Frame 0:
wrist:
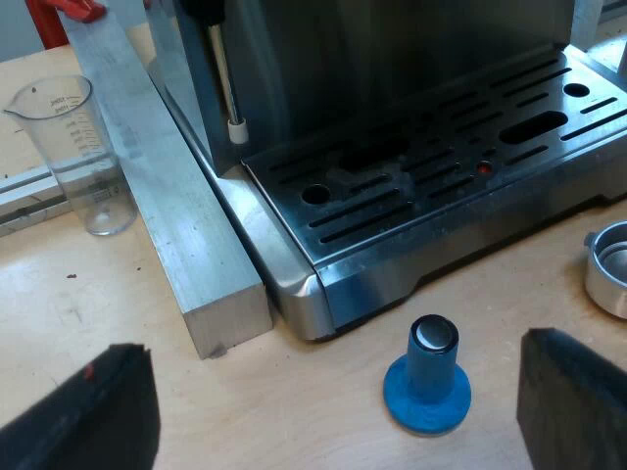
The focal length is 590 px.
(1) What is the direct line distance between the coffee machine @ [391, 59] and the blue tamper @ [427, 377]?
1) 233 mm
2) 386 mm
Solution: 1
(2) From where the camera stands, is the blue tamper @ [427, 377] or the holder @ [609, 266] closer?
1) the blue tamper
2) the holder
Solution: 1
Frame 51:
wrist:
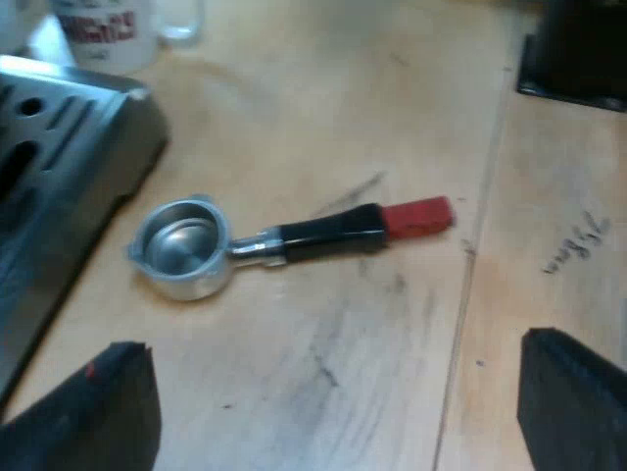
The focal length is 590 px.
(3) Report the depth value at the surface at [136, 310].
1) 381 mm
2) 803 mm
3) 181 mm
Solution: 1
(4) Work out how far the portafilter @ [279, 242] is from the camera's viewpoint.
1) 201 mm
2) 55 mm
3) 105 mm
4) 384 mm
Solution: 4
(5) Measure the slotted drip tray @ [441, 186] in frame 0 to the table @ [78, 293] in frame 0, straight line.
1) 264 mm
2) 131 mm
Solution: 1
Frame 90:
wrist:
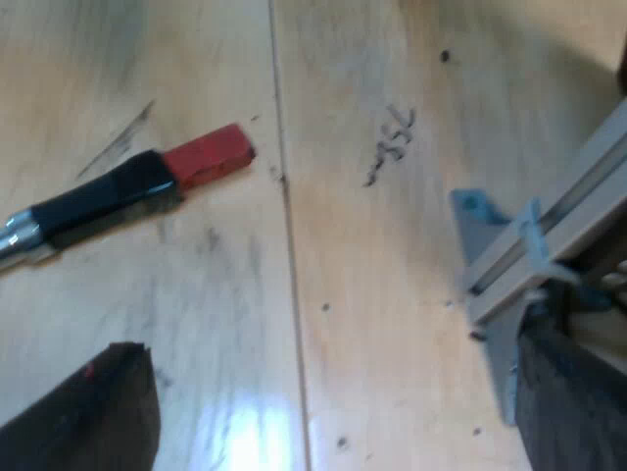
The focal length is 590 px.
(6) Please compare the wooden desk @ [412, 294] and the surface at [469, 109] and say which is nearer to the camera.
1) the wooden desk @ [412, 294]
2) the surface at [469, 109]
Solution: 1
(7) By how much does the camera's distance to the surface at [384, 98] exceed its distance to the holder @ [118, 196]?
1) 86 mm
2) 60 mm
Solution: 1
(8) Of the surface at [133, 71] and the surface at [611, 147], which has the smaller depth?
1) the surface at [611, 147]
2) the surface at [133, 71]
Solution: 1
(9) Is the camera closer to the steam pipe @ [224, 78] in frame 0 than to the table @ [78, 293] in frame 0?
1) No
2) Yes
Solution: 2
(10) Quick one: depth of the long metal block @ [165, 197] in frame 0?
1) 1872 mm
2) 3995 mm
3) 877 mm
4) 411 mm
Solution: 4
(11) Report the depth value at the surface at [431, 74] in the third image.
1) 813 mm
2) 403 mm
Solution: 2
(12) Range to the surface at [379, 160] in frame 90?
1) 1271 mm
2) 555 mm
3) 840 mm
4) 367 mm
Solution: 4
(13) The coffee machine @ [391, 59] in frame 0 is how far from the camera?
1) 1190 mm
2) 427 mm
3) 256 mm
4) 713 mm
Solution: 2
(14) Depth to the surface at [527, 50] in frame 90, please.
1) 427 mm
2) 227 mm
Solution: 1
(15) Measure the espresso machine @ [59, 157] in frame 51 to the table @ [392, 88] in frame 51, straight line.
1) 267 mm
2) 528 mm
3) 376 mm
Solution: 1
